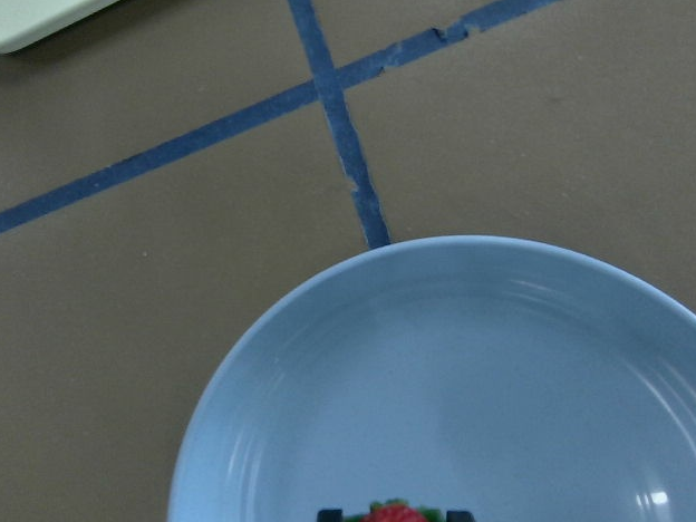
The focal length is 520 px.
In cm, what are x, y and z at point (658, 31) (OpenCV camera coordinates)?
(11.2, -8.3, 18.5)

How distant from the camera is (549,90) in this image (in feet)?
0.63

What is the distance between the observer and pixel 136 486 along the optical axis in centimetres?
21.2

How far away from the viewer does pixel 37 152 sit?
24.3cm

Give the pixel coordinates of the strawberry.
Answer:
(394, 518)

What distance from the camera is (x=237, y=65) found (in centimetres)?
22.3

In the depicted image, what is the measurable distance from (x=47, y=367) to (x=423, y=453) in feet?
0.55

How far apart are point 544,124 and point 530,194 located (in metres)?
0.03

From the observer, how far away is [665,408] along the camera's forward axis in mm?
164

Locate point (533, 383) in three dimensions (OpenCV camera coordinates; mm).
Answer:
(64, 42, 176)

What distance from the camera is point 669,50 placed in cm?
18.3

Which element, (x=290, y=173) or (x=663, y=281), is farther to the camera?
(x=290, y=173)

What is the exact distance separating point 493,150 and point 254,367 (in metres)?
0.12

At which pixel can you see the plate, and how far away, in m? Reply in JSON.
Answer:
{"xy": [329, 331], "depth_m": 0.187}

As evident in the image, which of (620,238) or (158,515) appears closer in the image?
(620,238)

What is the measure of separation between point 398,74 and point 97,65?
142 millimetres

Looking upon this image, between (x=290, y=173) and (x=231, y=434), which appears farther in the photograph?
(x=290, y=173)

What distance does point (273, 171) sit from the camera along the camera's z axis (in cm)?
21.4

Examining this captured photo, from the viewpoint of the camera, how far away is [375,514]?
0.463 ft
